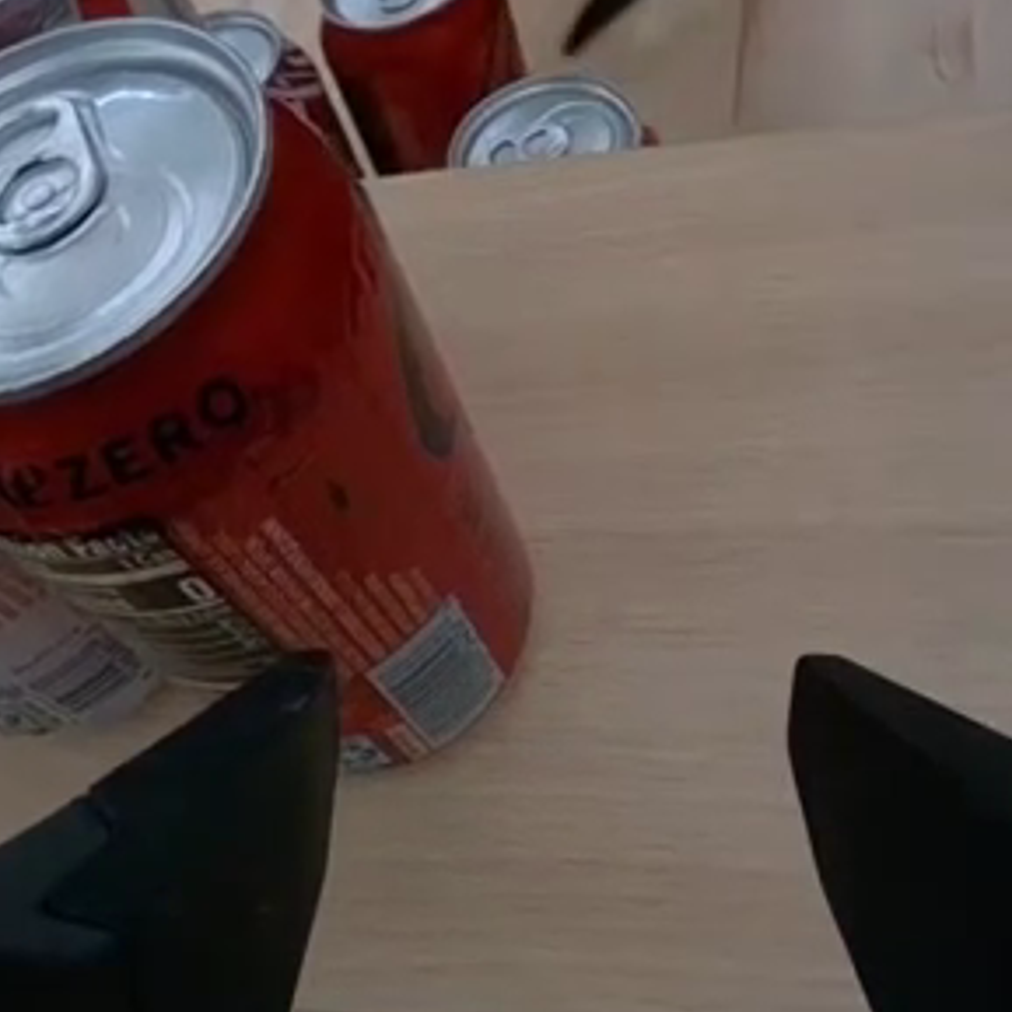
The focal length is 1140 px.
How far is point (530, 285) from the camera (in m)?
0.263
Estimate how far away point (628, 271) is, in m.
0.258
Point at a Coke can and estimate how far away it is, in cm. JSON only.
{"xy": [124, 323], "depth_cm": 10.8}
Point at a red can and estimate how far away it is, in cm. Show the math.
Position in the image: (418, 29)
Endpoints: (338, 78), (505, 5)
Size in pixels = sqrt((505 - 338)^2 + (78 - 5)^2) = 182 px
True size: about 5.9 cm
Distance = focal length * true size / size in pixels = 1140 * 5.9 / 182 = 37.0 cm
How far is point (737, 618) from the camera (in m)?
0.213
